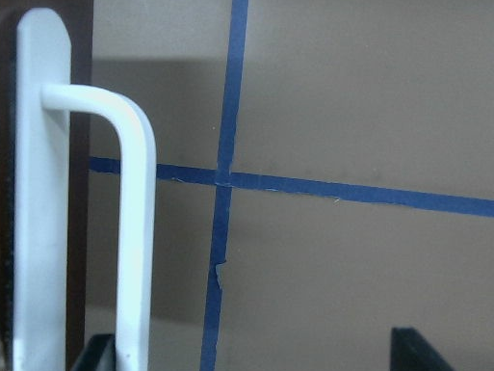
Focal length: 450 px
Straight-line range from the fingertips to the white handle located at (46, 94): 11 cm.
